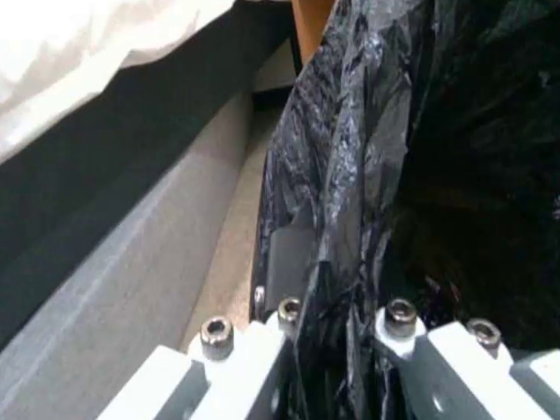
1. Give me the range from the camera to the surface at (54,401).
35.0 cm.
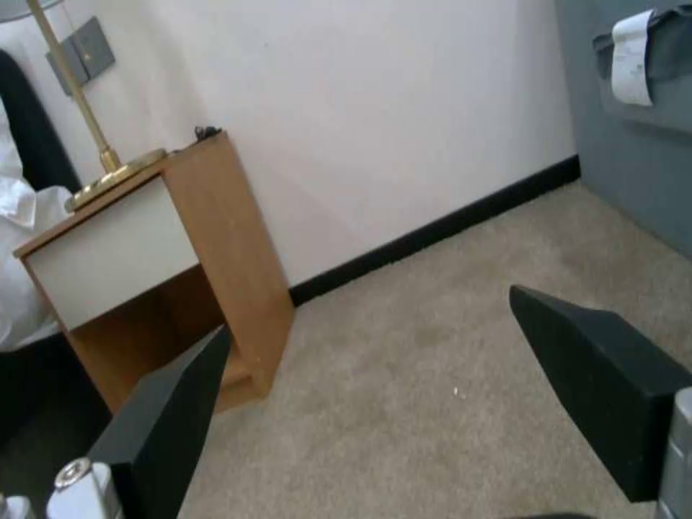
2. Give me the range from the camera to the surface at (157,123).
95.4 cm.
